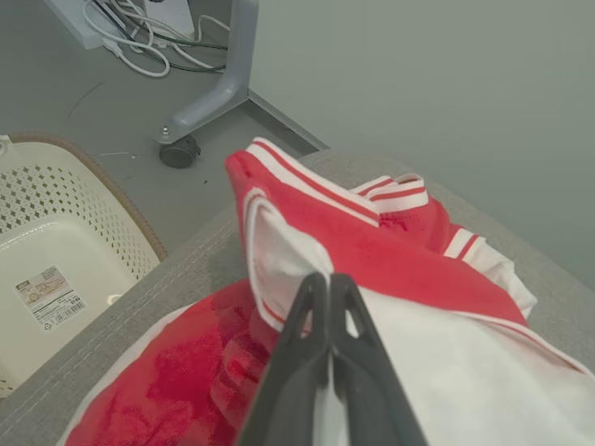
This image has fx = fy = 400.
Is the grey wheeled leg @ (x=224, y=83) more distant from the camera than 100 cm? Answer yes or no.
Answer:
No.
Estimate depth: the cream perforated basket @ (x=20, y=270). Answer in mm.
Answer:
I'd estimate 524 mm.
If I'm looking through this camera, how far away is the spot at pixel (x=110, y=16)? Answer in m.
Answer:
It's 0.804 m away.
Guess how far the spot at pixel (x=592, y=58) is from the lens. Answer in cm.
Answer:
Somewhere near 36.1 cm.
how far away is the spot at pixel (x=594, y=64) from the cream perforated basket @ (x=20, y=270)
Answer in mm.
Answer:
Around 690 mm, point to point.
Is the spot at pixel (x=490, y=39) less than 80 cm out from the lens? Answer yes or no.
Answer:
Yes.
